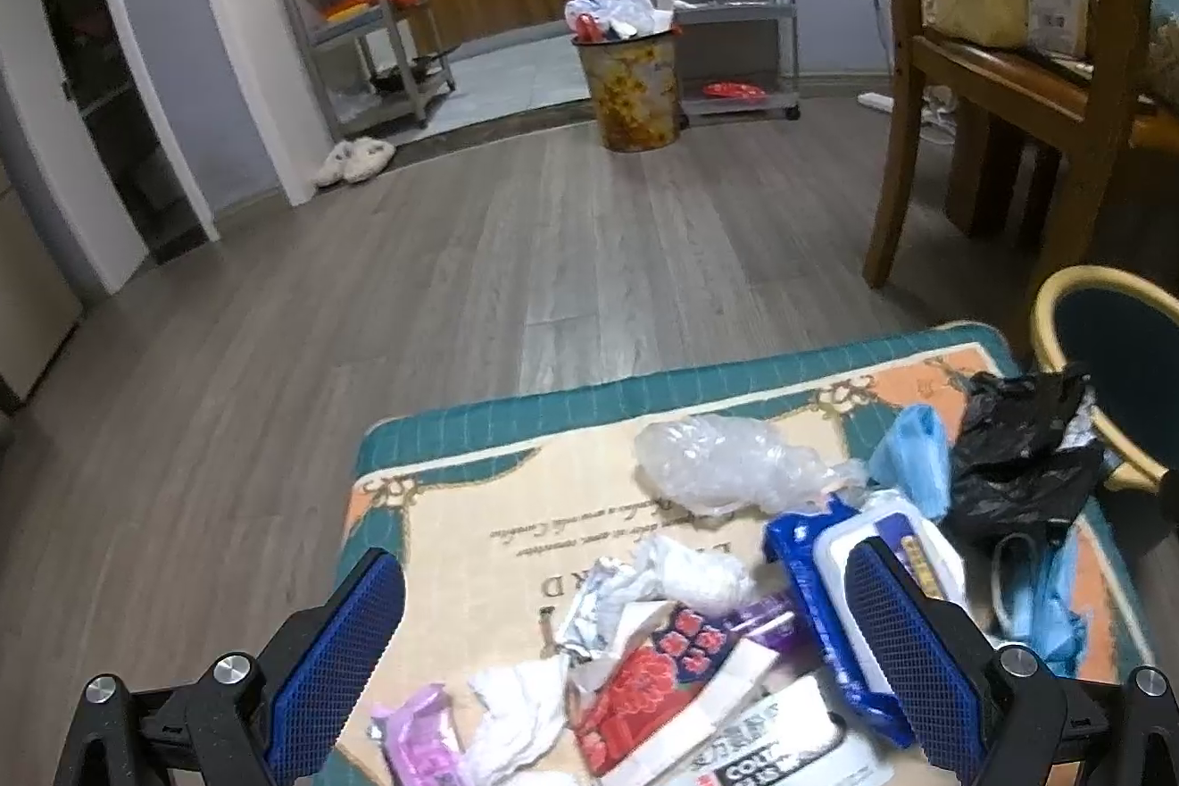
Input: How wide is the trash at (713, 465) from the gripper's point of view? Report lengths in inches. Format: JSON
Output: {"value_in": 1.9}
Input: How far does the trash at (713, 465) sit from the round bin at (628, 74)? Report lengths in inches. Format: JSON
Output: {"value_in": 42.9}
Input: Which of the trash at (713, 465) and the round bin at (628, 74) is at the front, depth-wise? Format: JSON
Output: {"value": "trash"}
